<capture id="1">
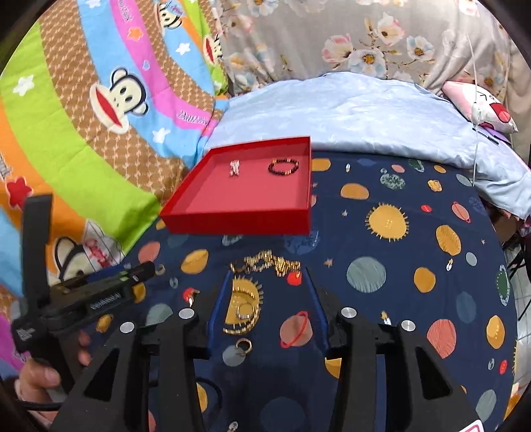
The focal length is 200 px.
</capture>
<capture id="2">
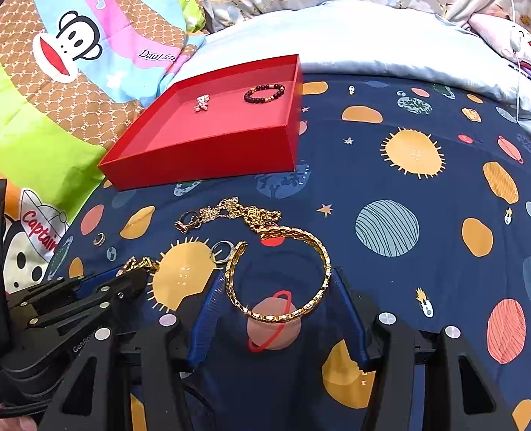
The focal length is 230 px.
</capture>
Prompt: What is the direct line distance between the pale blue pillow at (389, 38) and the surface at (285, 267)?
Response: 577 mm

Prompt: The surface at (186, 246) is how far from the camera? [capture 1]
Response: 313 mm

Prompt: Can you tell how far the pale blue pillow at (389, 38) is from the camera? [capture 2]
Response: 378 mm

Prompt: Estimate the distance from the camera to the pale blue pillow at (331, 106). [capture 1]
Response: 596 mm

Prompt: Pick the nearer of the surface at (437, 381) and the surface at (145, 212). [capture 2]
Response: the surface at (437, 381)

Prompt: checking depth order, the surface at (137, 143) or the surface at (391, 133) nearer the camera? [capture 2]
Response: the surface at (391, 133)

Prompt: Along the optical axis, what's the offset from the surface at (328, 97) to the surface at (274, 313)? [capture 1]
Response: -485 mm

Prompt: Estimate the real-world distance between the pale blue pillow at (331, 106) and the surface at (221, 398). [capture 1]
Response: 777 mm

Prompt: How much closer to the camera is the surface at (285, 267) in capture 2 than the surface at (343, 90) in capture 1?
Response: 602 mm

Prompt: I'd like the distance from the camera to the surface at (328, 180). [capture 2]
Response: 194 mm

